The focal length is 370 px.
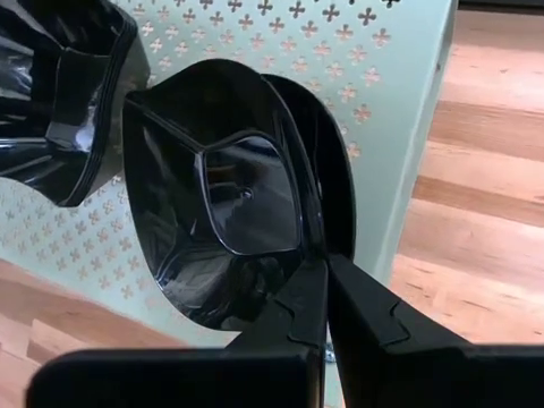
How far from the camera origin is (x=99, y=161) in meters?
0.17

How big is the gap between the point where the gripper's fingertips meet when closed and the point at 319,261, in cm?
1.2

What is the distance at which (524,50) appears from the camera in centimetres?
24.1

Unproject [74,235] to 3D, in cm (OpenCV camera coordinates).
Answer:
(-10.8, 1.7, 20.8)

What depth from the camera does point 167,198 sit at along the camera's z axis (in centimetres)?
15.3

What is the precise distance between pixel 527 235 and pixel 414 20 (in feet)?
0.59

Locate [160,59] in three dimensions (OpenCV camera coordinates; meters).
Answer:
(-0.056, -0.073, 0.189)

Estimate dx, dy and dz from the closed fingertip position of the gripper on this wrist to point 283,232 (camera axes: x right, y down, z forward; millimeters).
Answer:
(-13, -9, 19)

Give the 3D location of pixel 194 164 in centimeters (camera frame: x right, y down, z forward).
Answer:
(-3.0, -1.5, 14.7)

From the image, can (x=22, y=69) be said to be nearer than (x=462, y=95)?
Yes

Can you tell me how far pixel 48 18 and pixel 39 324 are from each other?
34.9cm

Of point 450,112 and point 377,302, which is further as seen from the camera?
point 450,112

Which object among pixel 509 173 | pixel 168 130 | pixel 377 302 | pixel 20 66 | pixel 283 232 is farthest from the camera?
pixel 509 173

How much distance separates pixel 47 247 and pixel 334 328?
19.2 cm

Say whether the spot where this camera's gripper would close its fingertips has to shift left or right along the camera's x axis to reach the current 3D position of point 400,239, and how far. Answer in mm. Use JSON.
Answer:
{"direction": "right", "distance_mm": 79}

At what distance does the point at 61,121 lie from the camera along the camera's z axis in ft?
0.60

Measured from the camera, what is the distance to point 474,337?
251 mm

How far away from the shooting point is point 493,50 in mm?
248

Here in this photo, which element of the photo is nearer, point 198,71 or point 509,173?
point 198,71

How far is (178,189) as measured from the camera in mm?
151

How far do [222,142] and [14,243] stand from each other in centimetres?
16.5

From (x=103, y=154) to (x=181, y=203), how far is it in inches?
1.96

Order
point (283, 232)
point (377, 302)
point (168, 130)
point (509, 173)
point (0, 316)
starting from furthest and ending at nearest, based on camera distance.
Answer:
point (0, 316) → point (509, 173) → point (168, 130) → point (283, 232) → point (377, 302)

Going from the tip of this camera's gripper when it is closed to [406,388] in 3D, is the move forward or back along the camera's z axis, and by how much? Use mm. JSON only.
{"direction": "back", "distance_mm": 60}

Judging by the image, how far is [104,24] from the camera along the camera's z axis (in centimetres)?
16.8

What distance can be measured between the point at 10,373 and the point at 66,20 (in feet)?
1.37

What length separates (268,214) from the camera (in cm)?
13.2
